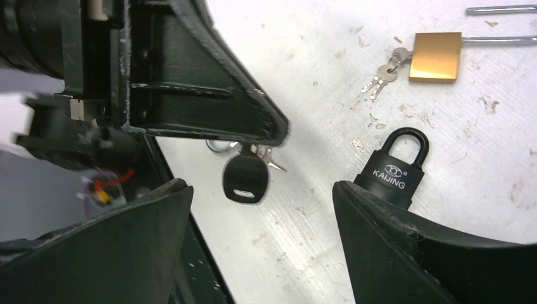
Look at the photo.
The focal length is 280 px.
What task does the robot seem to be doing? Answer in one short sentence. The robot seems to be handling keys and padlocks on a table, perhaps to unlock one.
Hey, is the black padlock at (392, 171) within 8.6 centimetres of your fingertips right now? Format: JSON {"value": false}
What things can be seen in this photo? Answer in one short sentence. There is a black padlock, a brass-coloured padlock, some silver keys, a key with a black head, and parts of a dark gripper over a scuffed white table.
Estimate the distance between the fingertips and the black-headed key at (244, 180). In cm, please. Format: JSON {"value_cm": 1.1}
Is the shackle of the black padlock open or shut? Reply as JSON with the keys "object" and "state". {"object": "black padlock", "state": "shut"}
